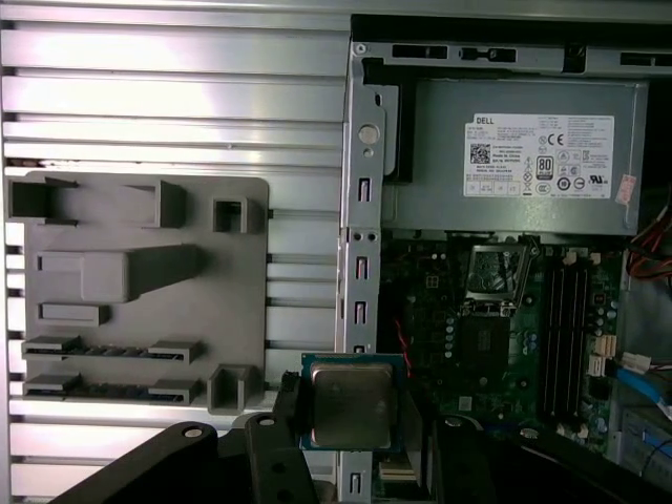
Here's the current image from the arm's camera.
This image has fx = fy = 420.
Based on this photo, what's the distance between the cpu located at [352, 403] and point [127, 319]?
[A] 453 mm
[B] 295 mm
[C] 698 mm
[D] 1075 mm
[B] 295 mm

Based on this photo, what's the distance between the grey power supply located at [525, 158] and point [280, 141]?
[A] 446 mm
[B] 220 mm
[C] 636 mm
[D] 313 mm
[B] 220 mm

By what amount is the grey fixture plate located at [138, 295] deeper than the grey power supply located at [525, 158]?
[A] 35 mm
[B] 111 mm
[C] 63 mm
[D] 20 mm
[A] 35 mm

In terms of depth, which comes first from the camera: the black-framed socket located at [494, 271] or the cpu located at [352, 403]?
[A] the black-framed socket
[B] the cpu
[B] the cpu

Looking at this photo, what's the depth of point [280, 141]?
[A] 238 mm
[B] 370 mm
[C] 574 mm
[B] 370 mm

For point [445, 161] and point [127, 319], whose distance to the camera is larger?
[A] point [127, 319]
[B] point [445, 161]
[A] point [127, 319]

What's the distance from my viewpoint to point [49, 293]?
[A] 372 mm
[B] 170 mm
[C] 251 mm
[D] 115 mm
[A] 372 mm

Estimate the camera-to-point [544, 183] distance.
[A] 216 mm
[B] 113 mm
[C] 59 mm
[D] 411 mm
[A] 216 mm

